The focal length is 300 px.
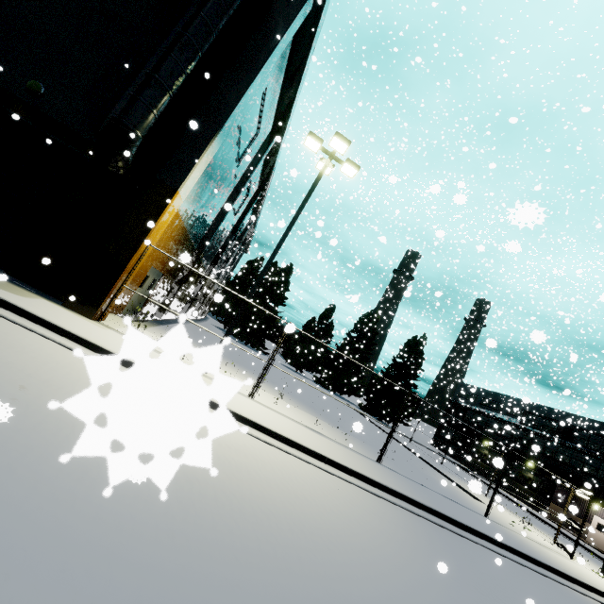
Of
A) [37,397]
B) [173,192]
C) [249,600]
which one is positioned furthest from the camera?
[173,192]

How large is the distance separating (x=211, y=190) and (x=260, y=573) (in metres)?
15.8

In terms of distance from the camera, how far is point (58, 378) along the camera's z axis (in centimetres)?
536

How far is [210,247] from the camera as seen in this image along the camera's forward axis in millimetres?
24953

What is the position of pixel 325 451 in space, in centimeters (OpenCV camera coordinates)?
(70, 450, 909)

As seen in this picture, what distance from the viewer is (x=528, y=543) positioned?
1227 cm

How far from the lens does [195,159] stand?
10352 millimetres

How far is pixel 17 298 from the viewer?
24.8 ft

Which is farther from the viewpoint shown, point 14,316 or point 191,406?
point 14,316

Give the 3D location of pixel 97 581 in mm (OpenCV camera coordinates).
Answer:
(-1658, 2271, 2451)

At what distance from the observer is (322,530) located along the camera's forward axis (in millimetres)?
5133

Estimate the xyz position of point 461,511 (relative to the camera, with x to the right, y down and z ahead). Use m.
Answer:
(5.92, 7.78, 11.24)

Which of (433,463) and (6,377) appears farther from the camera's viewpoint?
(433,463)

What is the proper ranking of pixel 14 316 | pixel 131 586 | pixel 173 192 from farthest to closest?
pixel 173 192 > pixel 14 316 > pixel 131 586

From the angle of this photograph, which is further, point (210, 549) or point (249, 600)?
point (210, 549)

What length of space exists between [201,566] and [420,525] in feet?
24.1

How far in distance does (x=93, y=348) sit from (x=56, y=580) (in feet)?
19.9

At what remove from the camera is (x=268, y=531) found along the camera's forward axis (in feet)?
14.1

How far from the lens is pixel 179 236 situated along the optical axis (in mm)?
14977

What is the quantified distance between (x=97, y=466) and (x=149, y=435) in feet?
14.9

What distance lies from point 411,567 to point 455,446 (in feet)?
152

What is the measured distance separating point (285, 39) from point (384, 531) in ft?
53.1

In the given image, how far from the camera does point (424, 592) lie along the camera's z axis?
4973mm
